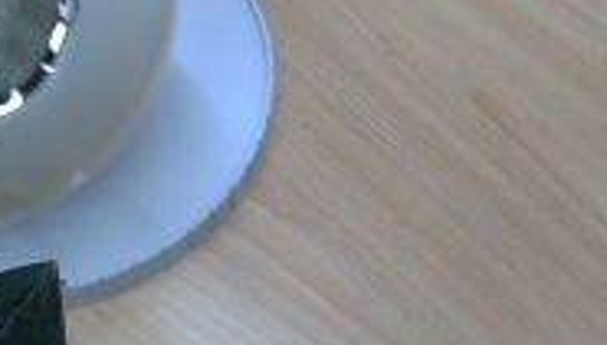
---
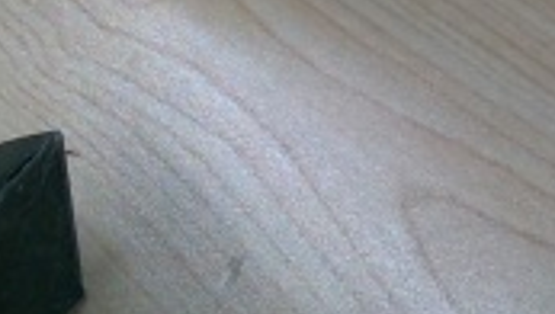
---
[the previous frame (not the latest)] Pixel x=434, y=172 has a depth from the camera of 26.1 cm.
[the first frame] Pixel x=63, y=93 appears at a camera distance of 15.5 cm.
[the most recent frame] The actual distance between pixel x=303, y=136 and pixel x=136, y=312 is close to 3.4 cm.
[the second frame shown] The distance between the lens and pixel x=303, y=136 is 10.7 cm.
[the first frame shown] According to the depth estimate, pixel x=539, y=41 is 30.0 cm from the camera.
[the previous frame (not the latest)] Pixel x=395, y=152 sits 26.3 cm from the camera.
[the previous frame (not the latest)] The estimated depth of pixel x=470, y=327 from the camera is 23.3 cm.
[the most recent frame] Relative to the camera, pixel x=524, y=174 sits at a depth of 10.0 cm.
